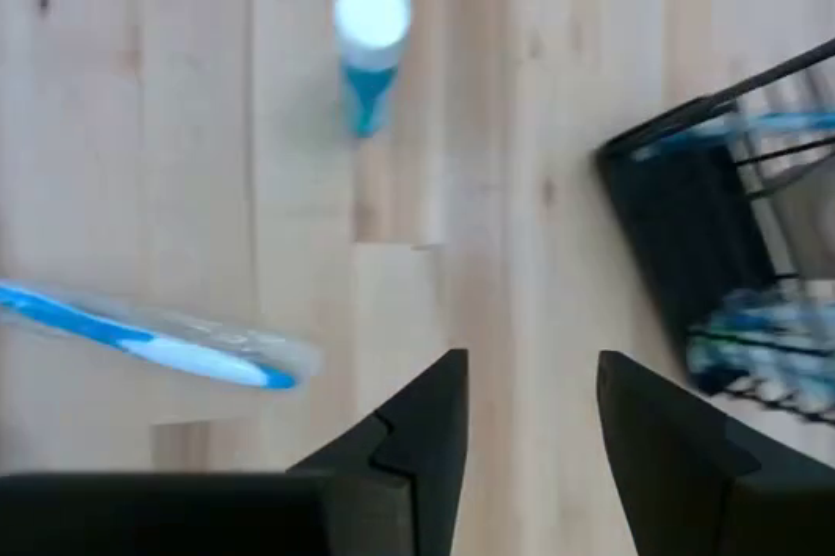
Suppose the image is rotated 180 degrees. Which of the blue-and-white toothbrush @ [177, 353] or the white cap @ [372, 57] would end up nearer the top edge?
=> the blue-and-white toothbrush
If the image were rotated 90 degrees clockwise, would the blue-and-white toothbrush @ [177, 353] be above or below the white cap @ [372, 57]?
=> above
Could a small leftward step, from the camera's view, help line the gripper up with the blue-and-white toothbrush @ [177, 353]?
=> yes
